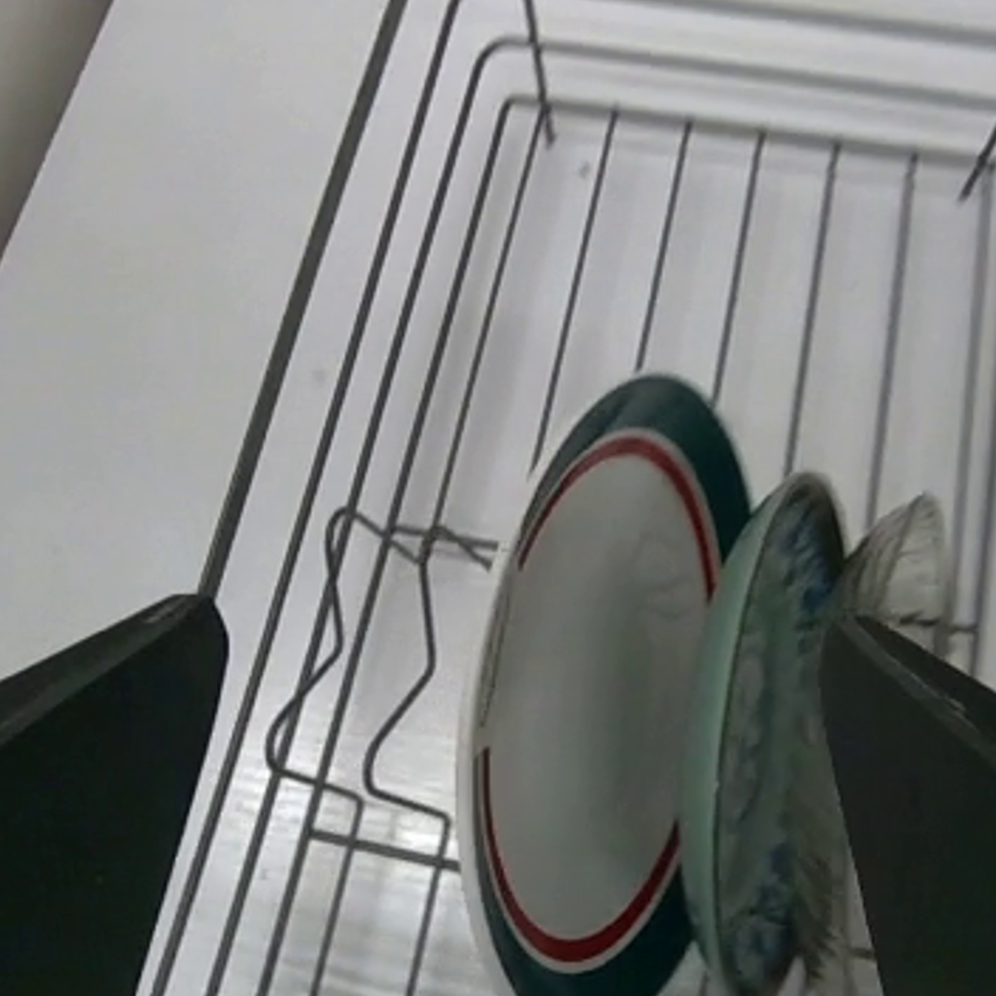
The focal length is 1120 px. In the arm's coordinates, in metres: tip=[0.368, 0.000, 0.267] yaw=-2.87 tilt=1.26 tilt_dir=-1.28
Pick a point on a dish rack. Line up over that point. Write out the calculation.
Dish rack: pixel (827, 168)
Spot straight below the gripper: (561, 781)
Gap right in the image ≈ 0.104 m
Gap up in the image ≈ 0.262 m
Image right, in the arm's axes = (cos(yaw), sin(yaw)) = (cos(-2.87), sin(-2.87)) = (-0.963, -0.268)
Image up, in the arm's axes = (-sin(yaw), cos(yaw)) = (0.268, -0.963)
Move = gap right * image right + gap up * image up = 0.104 * (-0.963, -0.268) + 0.262 * (0.268, -0.963) = (-0.030, -0.280) m
New position = tip + move = (0.368, 0.000) + (-0.030, -0.280) = (0.338, -0.280) m
Length of the move = sqrt((-0.030)^2 + (-0.280)^2) = 0.282 m
Lined up already (within 0.02 m)? 0.282 >= 0.02, so no
